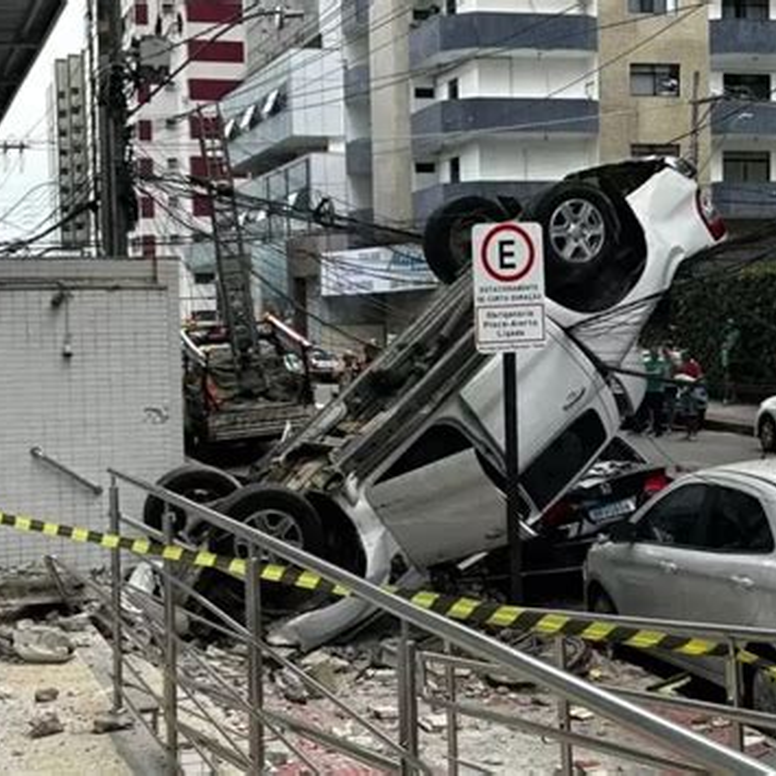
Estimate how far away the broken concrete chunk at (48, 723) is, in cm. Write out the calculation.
Edge pixels: (28, 732), (63, 724)
Physical size: about 15.4 cm
Size in pixels = sqrt((63 - 28)^2 + (732 - 724)^2) = 36 px
Focal length: about 1330 px
Distance from the camera = focal length * physical size / size in pixels = 1330 * 15.4 / 36 = 568.9 cm
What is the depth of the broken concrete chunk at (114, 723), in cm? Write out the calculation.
Edge pixels: (92, 728), (131, 719)
Physical size: about 17.3 cm
Size in pixels = sqrt((131 - 92)^2 + (728 - 719)^2) = 40 px
Distance from the camera = focal length * physical size / size in pixels = 1330 * 17.3 / 40 = 575.2 cm
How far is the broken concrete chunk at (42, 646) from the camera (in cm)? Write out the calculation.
Edge pixels: (11, 643), (72, 643)
Physical size: about 33.9 cm
Size in pixels = 72 - 11 = 61 px
Distance from the camera = focal length * physical size / size in pixels = 1330 * 33.9 / 61 = 739.1 cm
